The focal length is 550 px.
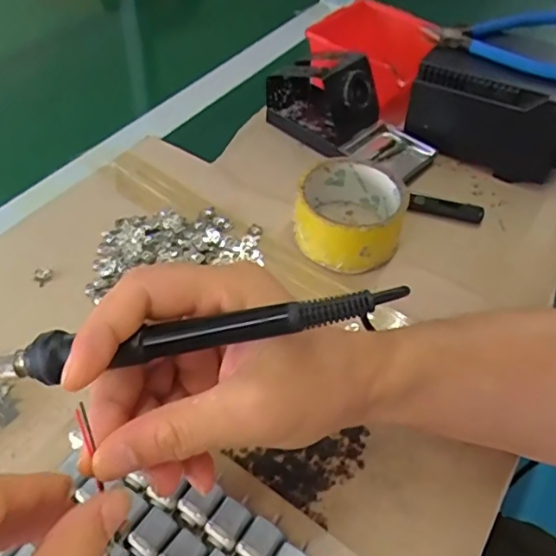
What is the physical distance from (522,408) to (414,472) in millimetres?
76

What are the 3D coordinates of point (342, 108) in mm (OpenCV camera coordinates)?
(59, -156, 504)

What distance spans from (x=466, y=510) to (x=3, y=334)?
319 millimetres

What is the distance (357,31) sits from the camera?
637 millimetres

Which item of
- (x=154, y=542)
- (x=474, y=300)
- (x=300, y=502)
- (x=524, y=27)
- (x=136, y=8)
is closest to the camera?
(x=154, y=542)

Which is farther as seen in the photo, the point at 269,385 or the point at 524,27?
the point at 524,27

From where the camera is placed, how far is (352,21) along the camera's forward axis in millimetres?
637

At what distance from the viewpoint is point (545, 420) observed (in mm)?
299

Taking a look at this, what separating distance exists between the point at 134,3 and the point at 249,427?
1.034 m

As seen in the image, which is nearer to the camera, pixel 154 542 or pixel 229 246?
pixel 154 542

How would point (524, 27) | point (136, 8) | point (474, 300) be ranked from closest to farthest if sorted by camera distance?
point (474, 300)
point (524, 27)
point (136, 8)

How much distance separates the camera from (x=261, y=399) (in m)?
0.217

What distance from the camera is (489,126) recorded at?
1.675ft

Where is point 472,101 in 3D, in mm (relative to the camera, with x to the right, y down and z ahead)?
(173, -157, 485)

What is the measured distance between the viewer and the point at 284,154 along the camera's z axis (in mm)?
532

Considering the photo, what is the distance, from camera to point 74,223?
1.476 ft

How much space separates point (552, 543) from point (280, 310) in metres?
0.396

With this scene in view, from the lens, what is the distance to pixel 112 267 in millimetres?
416

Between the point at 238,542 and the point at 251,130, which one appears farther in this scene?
the point at 251,130

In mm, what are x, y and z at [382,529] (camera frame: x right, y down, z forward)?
(59, 141, 308)

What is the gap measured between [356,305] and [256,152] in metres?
0.336

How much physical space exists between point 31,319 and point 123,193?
0.146m

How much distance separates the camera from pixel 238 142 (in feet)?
1.700
